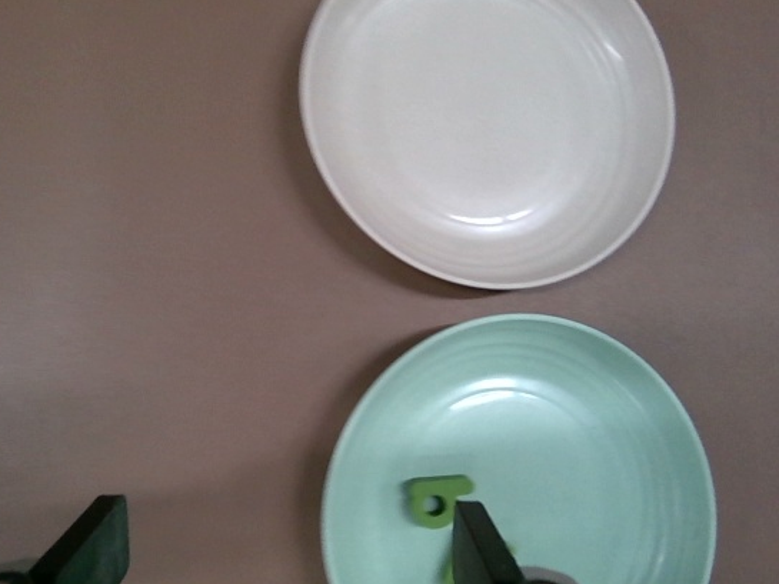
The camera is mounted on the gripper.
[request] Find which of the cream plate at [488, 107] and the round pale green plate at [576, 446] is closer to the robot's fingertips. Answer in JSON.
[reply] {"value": "round pale green plate"}
